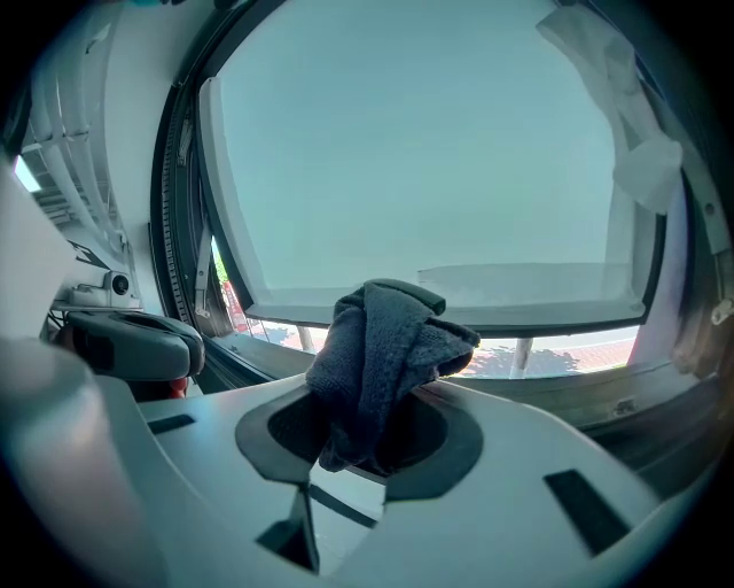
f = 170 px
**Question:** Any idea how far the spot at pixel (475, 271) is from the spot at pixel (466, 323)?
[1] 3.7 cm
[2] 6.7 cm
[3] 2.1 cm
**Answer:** 2

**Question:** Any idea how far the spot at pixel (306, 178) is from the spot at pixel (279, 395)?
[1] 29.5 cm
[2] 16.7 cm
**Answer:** 1

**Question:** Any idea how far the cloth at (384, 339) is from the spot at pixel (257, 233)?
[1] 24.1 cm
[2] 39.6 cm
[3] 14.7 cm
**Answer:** 2

